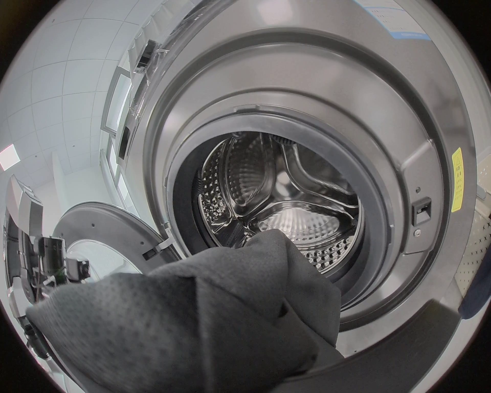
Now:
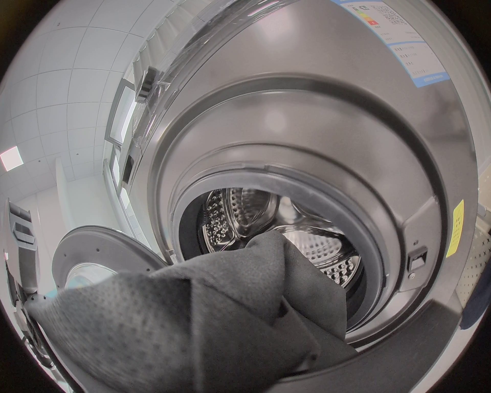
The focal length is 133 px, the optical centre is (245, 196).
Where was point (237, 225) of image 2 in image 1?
[234, 204]
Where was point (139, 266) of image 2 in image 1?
[135, 239]
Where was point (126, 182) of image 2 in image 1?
[122, 158]
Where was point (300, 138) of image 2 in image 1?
[293, 82]
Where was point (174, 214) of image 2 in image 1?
[168, 176]
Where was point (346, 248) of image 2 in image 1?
[344, 227]
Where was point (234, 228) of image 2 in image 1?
[231, 207]
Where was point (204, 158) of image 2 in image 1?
[200, 113]
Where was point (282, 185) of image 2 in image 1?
[277, 126]
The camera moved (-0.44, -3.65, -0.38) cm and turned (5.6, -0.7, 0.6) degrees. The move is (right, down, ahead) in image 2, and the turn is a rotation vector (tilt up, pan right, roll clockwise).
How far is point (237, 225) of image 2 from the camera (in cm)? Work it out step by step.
In image 1: (234, 204)
Lens distortion: small
With the camera's turn undone = (234, 204) rotated by (-5.6, 0.7, -0.6) degrees = (236, 217)
Parallax in y = 217 - 225 = -8 px, too small to triangulate
Depth ≈ 54.2 cm
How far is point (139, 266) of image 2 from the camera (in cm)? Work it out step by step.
In image 1: (135, 239)
Lens distortion: too large to triangulate
Depth ≈ 21.5 cm
